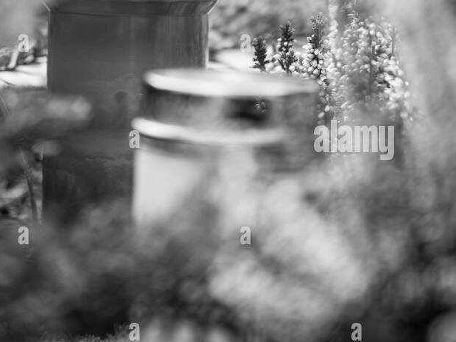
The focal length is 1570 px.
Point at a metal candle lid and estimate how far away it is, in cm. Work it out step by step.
Pixel: (223, 104)
Edges: (141, 106), (316, 100)
Size in pixels = sqrt((316 - 141)**2 + (106 - 100)**2) = 175 px
Actual size ~ 6.2 cm
Depth = focal length * actual size / size in pixels = 1570 * 6.2 / 175 = 55.6 cm
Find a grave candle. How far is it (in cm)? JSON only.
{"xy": [218, 169], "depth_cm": 53.7}
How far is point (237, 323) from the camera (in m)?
0.54
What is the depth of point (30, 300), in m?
0.52
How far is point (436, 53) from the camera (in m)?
0.53
